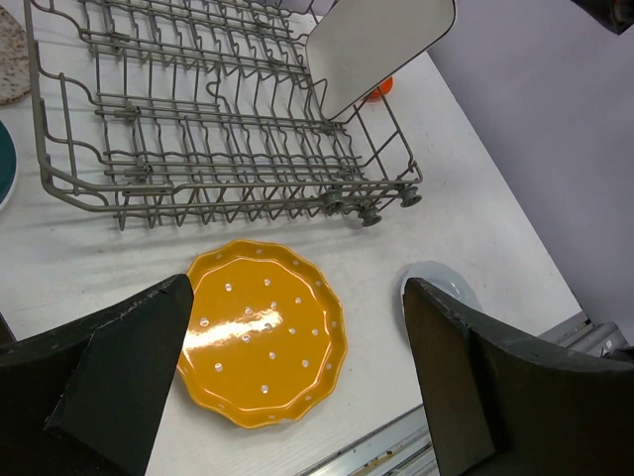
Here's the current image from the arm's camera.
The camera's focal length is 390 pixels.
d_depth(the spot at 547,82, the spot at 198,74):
0.21 m
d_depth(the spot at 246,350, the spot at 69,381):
0.32 m
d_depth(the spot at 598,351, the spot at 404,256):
0.11 m
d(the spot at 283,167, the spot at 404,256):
0.22 m
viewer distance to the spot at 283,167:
0.54 m
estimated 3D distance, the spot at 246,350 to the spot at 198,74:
0.38 m
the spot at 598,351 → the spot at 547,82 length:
0.51 m
